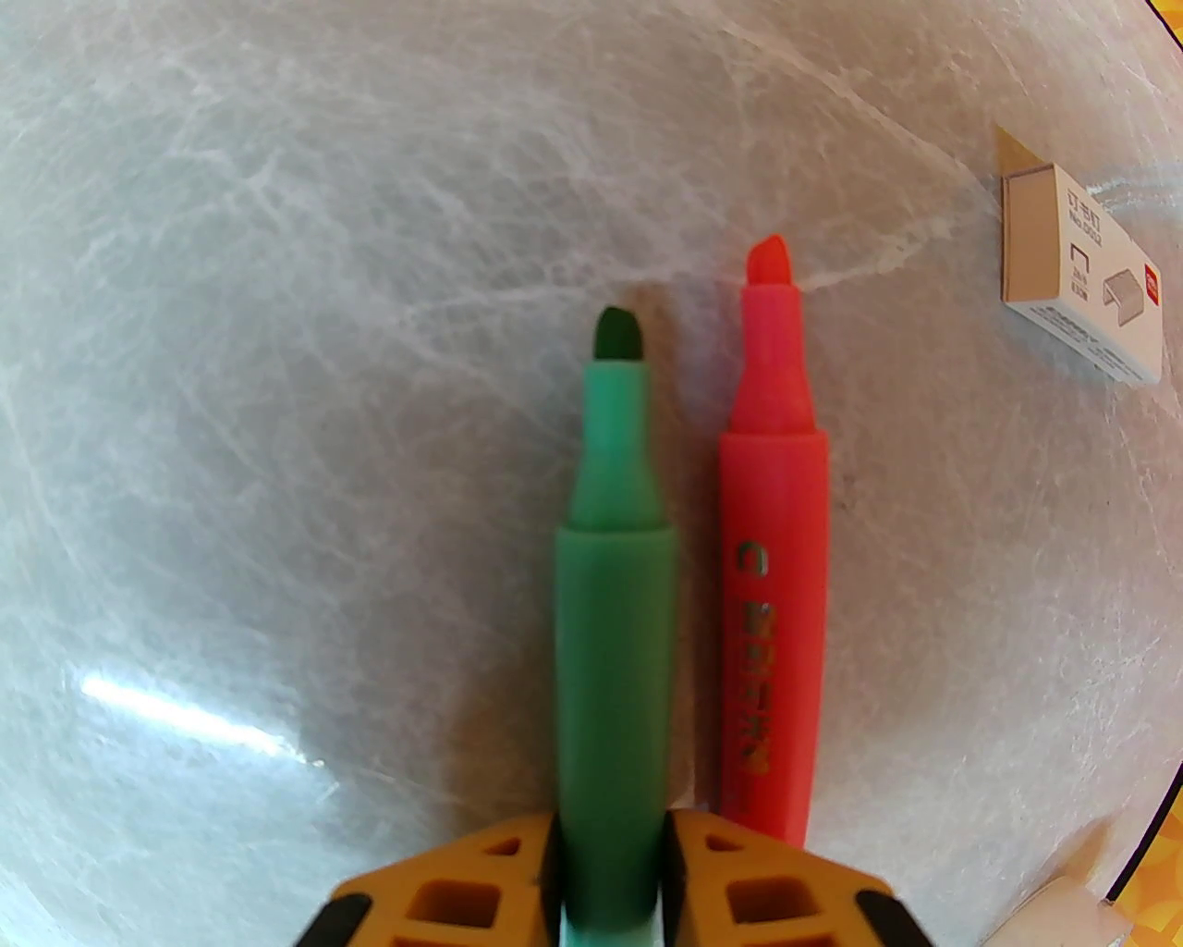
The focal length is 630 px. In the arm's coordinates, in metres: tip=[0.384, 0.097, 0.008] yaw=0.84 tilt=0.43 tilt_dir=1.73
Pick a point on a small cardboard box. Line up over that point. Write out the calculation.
Small cardboard box: pixel (1078, 277)
Going straight down, the gripper lands at: (612, 816)
Offset right in the picture ≈ 0.086 m
Offset up in the picture ≈ 0.092 m
Picture right, in the arm's axes = (cos(yaw), sin(yaw)) = (cos(0.84), sin(0.84)) = (0.667, 0.745)
Picture up, in the arm's axes = (-sin(yaw), cos(yaw)) = (-0.745, 0.667)
Move = offset right × picture right + offset up × picture up = 0.086 × (0.667, 0.745) + 0.092 × (-0.745, 0.667) = (-0.011, 0.125) m
New position = tip + move = (0.384, 0.097) + (-0.011, 0.125) = (0.373, 0.222) m
Length of the move = √((-0.011)² + 0.125²) = 0.125 m
Lined up already (within 0.02 m)? 0.125 ≥ 0.02, so no
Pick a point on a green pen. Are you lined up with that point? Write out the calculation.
Green pen: pixel (617, 544)
Going straight down, the gripper lands at: (612, 816)
Offset right in the picture ≈ -0.003 m
Offset up in the picture ≈ 0.048 m
Picture right, in the arm's axes = (cos(yaw), sin(yaw)) = (cos(0.84), sin(0.84)) = (0.667, 0.745)
Picture up, in the arm's axes = (-sin(yaw), cos(yaw)) = (-0.745, 0.667)
Move = offset right × picture right + offset up × picture up = -0.003 × (0.667, 0.745) + 0.048 × (-0.745, 0.667) = (-0.038, 0.030) m
New position = tip + move = (0.384, 0.097) + (-0.038, 0.030) = (0.346, 0.127) m
Length of the move = √((-0.038)² + 0.030²) = 0.048 m
Lined up (within 0.02 m)? 0.048 ≥ 0.02, so no
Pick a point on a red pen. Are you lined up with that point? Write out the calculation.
Red pen: pixel (774, 459)
Going straight down, the gripper lands at: (612, 816)
Offset right in the picture ≈ 0.017 m
Offset up in the picture ≈ 0.056 m
Picture right, in the arm's axes = (cos(yaw), sin(yaw)) = (cos(0.84), sin(0.84)) = (0.667, 0.745)
Picture up, in the arm's axes = (-sin(yaw), cos(yaw)) = (-0.745, 0.667)
Move = offset right × picture right + offset up × picture up = 0.017 × (0.667, 0.745) + 0.056 × (-0.745, 0.667) = (-0.030, 0.050) m
New position = tip + move = (0.384, 0.097) + (-0.030, 0.050) = (0.354, 0.147) m
Length of the move = √((-0.030)² + 0.050²) = 0.058 m
Lined up (within 0.02 m)? 0.058 ≥ 0.02, so no
